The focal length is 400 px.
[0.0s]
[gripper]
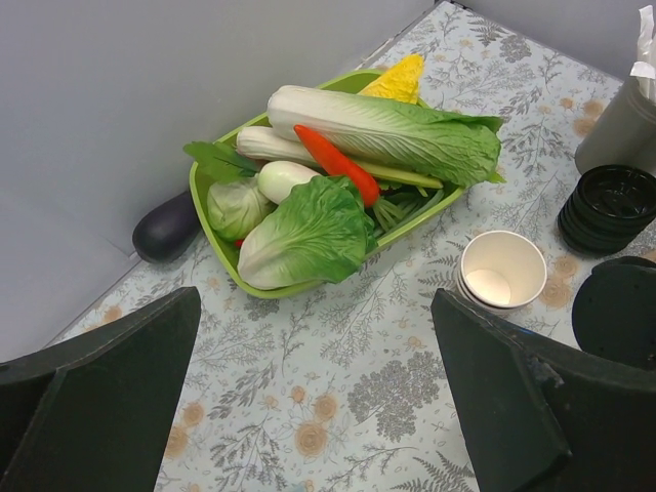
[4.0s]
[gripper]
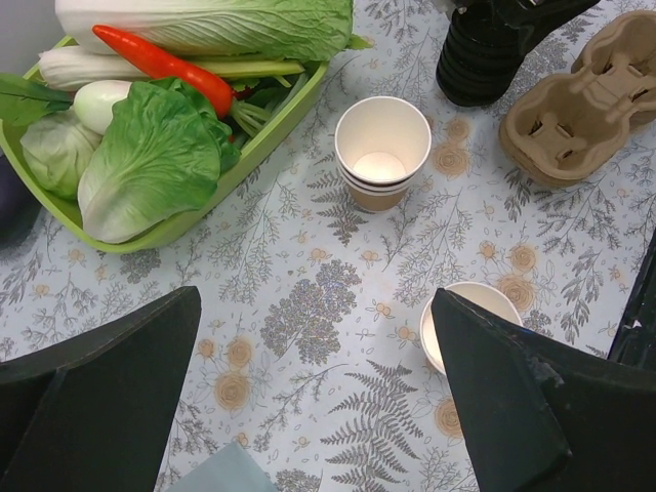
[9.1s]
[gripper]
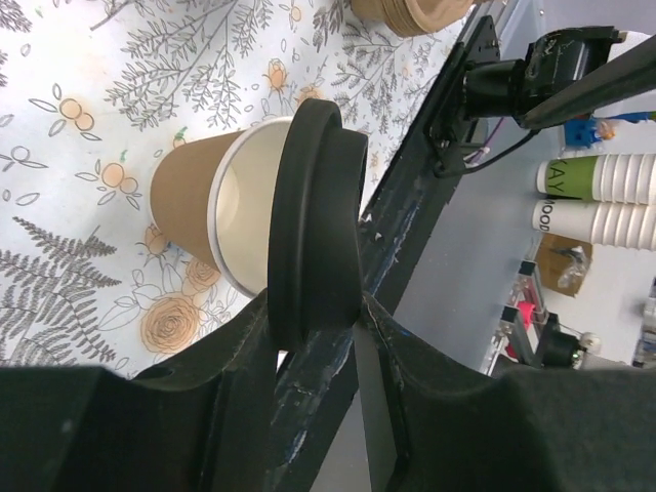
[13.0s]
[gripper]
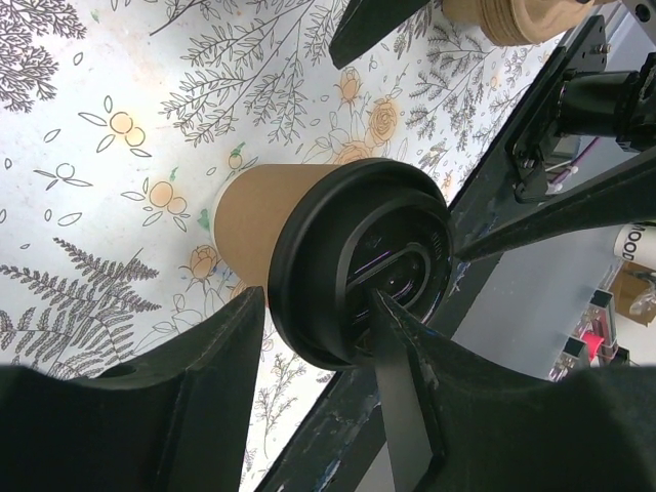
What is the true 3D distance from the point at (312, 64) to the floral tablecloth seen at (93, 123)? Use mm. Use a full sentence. distance from the point at (312, 64) to the floral tablecloth seen at (93, 123) is roughly 122 millimetres
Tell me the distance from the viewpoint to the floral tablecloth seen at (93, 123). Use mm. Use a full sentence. From the lens, the floral tablecloth seen at (93, 123) is about 171 millimetres away.
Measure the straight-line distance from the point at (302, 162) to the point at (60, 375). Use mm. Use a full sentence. The distance of the point at (302, 162) from the point at (60, 375) is about 170 millimetres.
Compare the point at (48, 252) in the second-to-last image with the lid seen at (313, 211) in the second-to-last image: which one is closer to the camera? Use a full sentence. Between the point at (48, 252) in the second-to-last image and the lid seen at (313, 211) in the second-to-last image, the one that comes first in depth is the lid seen at (313, 211) in the second-to-last image.
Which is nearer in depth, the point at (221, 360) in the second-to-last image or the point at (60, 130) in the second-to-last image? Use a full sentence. Measured from the camera, the closer of the point at (221, 360) in the second-to-last image and the point at (60, 130) in the second-to-last image is the point at (221, 360) in the second-to-last image.
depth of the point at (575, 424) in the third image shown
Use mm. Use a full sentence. The depth of the point at (575, 424) in the third image shown is 31 millimetres.
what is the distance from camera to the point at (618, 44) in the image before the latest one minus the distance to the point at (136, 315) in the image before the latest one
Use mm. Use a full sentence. From the viewpoint, the point at (618, 44) in the image before the latest one is farther than the point at (136, 315) in the image before the latest one by approximately 127 millimetres.
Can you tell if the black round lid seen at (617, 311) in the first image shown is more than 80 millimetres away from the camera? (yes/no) Yes
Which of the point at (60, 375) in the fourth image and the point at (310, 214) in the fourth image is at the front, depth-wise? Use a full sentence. Of the point at (60, 375) in the fourth image and the point at (310, 214) in the fourth image, the camera is closer to the point at (310, 214) in the fourth image.
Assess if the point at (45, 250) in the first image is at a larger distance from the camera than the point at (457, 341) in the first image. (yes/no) Yes
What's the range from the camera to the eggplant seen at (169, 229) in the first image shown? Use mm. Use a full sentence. The camera sees the eggplant seen at (169, 229) in the first image shown at a depth of 581 millimetres.
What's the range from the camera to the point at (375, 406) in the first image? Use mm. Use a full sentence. The depth of the point at (375, 406) in the first image is 501 millimetres.
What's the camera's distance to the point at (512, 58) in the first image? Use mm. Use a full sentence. The depth of the point at (512, 58) in the first image is 692 millimetres.
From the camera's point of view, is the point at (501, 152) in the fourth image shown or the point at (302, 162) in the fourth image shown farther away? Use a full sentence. Of the point at (302, 162) in the fourth image shown and the point at (501, 152) in the fourth image shown, the more remote from the camera is the point at (501, 152) in the fourth image shown.
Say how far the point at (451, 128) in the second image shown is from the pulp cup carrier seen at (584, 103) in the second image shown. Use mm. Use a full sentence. From the point at (451, 128) in the second image shown to the pulp cup carrier seen at (584, 103) in the second image shown it is 138 millimetres.
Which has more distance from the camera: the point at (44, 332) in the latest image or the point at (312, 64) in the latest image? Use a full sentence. Of the point at (312, 64) in the latest image and the point at (44, 332) in the latest image, the one with the larger depth is the point at (312, 64) in the latest image.
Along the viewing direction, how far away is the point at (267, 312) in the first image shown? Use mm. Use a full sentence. The depth at the point at (267, 312) in the first image shown is 572 millimetres.
